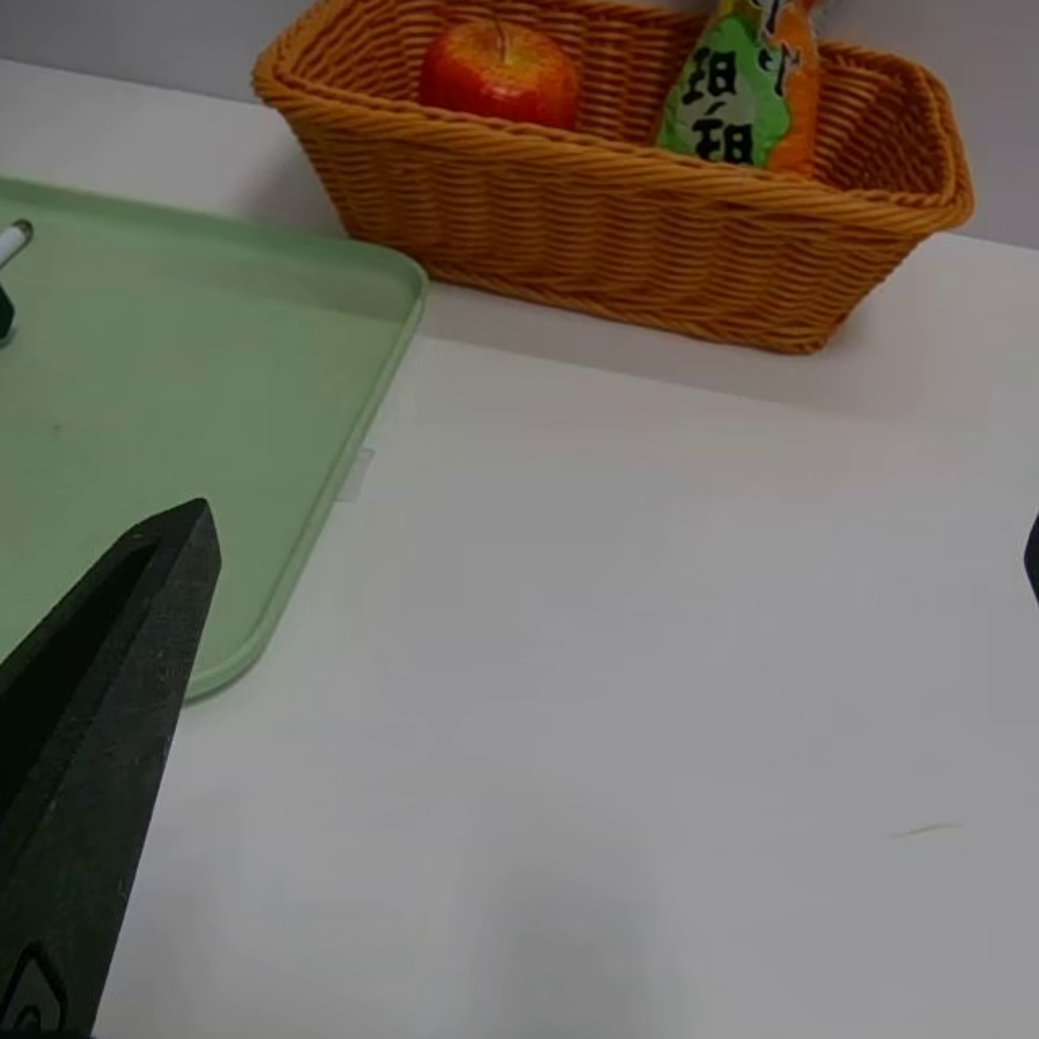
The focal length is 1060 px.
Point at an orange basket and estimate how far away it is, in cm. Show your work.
Location: (565, 219)
Opposite edges: (255, 85), (950, 227)
Span in pixels = √((950 - 255)² + (227 - 85)²) = 709 px
True span ≈ 27.2 cm
Distance = focal length × true span / span in pixels = 1060 × 27.2 / 709 = 40.7 cm
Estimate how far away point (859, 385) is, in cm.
47.0
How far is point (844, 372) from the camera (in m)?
0.47
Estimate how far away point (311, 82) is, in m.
0.45
